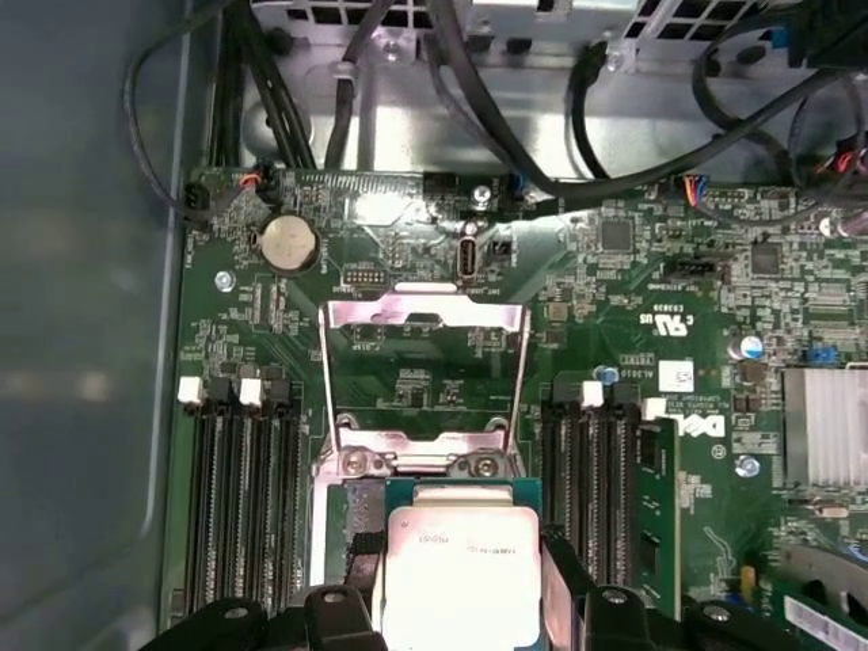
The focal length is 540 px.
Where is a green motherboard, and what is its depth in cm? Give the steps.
Pixel: (648, 301)
Opposite edges: (193, 398), (784, 398)
Apparent span = 784 − 193 = 591 px
True span ≈ 21.3 cm
Depth = focal length × true span ÷ apparent span = 540 × 21.3 ÷ 591 = 19.5 cm
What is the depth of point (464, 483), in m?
0.157
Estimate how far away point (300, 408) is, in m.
0.195
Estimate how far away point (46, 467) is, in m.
0.133
